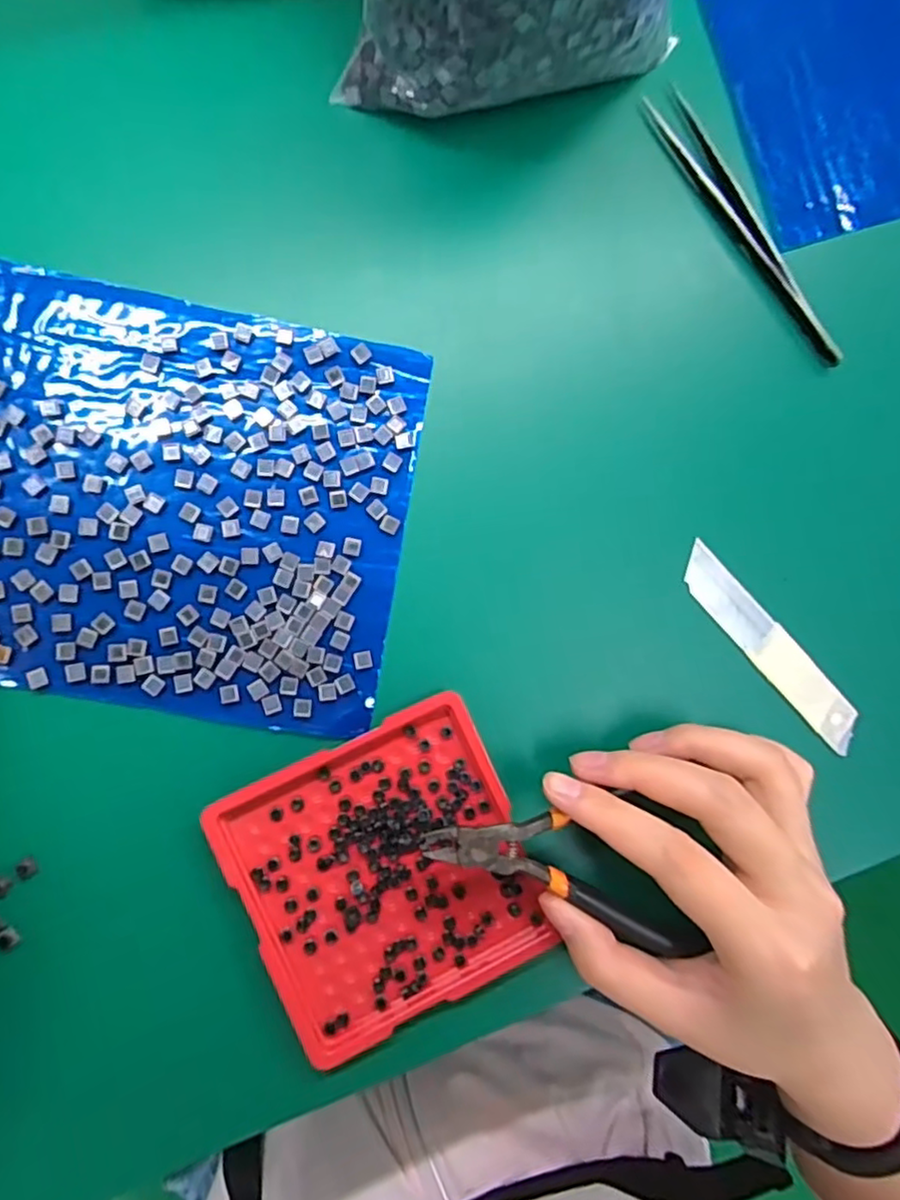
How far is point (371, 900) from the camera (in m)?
0.232
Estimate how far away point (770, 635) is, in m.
0.258
